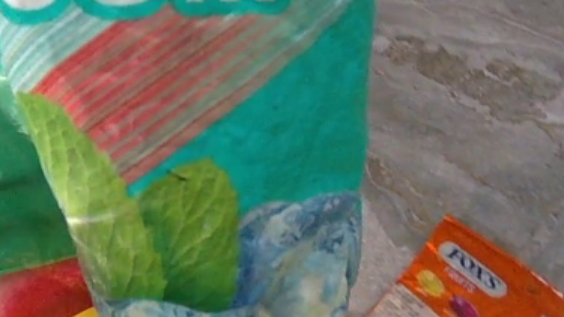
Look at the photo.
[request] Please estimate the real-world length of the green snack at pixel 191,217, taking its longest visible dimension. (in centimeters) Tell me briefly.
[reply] It measures roughly 1.6 cm.
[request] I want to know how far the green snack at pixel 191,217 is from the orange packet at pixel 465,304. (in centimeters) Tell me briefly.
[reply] 34.4 cm
